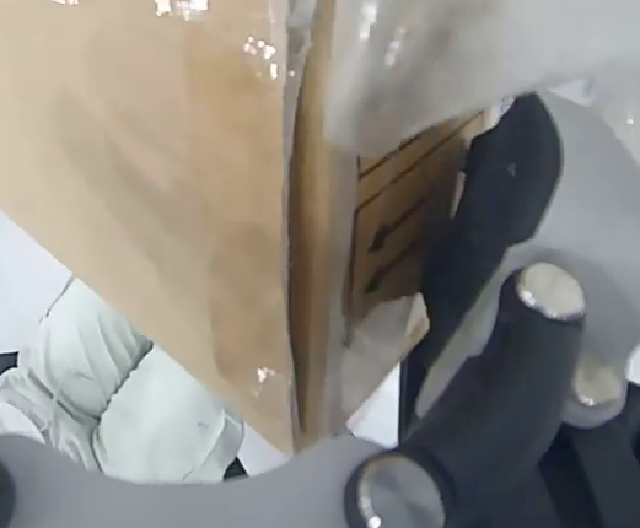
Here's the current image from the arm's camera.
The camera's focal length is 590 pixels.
[INFO] real distance the surface at column 526, row 426 to the surface at column 482, row 271 (millimeters): 24
[INFO] real distance the surface at column 571, row 393 to the surface at column 478, row 434 (millimeters): 21
[INFO] real distance the surface at column 554, row 172 to the surface at column 372, row 139 (millimeters): 25
[INFO] lens-to-surface at column 554, row 172 distance (millimeters): 88
[INFO] the surface at column 478, row 434 z distance from camera (millimeters): 73
[INFO] the surface at column 526, row 426 depth (from camera) (millimeters): 74
[INFO] camera depth of the surface at column 372, row 139 (millimeters): 89
[INFO] depth to the surface at column 571, row 393 (millimeters): 87
